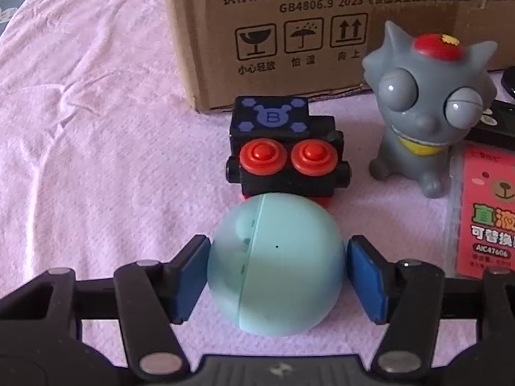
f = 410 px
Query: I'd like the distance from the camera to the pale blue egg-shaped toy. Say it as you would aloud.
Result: Twelve centimetres.
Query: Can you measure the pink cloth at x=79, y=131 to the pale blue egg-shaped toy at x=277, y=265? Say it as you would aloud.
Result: Fifteen centimetres.
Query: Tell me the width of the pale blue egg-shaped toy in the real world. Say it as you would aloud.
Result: Five centimetres.
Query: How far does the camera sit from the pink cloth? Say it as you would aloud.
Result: Twenty-one centimetres.
